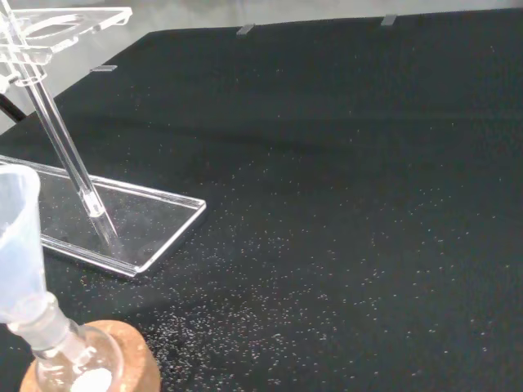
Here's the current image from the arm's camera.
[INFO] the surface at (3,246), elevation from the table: 15.1 centimeters.
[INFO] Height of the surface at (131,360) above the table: 3.0 centimeters.
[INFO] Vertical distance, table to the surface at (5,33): 19.1 centimeters.
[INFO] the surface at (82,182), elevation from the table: 4.9 centimeters.
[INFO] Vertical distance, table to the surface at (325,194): 0.0 centimeters.
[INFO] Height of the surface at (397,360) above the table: 0.0 centimeters.
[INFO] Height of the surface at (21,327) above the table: 8.8 centimeters.
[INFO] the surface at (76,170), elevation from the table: 6.1 centimeters.
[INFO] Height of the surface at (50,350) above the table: 6.3 centimeters.
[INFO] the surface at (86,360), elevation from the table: 4.4 centimeters.
